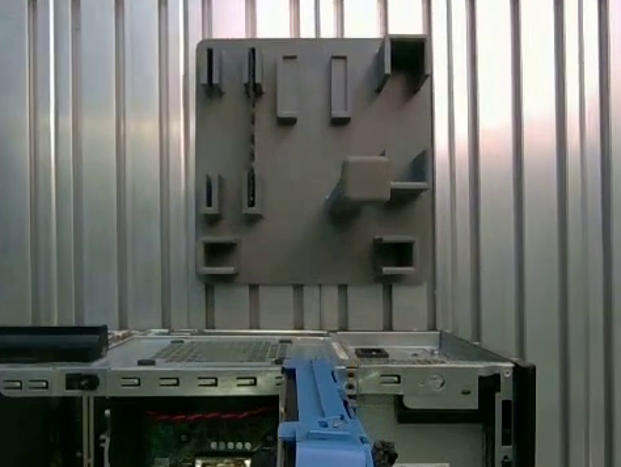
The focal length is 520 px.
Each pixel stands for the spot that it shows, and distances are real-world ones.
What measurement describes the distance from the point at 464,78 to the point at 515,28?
2.61 inches

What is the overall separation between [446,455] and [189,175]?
309 mm

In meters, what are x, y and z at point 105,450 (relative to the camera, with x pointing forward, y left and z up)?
(0.366, 0.152, -0.160)

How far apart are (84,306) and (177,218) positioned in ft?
0.38

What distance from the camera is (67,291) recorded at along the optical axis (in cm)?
45.3

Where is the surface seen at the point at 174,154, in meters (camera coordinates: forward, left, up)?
(0.464, 0.122, 0.070)

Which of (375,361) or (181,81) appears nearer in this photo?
(375,361)

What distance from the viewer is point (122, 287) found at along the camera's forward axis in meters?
0.45

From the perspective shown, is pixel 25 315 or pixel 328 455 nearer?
pixel 328 455

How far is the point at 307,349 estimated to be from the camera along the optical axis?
35.2 cm

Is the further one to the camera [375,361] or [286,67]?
[286,67]

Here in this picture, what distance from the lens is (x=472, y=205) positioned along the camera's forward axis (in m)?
0.47

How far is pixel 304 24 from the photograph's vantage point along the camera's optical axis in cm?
47.7

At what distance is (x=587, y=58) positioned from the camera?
483mm

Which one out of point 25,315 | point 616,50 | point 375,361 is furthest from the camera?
point 616,50

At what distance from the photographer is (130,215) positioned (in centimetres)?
46.0

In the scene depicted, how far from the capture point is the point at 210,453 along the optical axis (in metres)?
0.43

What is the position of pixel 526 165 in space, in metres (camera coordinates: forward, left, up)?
(0.475, -0.192, 0.060)

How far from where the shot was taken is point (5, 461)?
0.35 metres

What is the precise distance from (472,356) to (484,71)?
262 mm

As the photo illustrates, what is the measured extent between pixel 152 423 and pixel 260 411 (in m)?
0.18

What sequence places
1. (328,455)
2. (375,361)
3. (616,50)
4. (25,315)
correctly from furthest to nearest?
(616,50) → (25,315) → (375,361) → (328,455)

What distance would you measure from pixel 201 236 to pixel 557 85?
0.35 metres
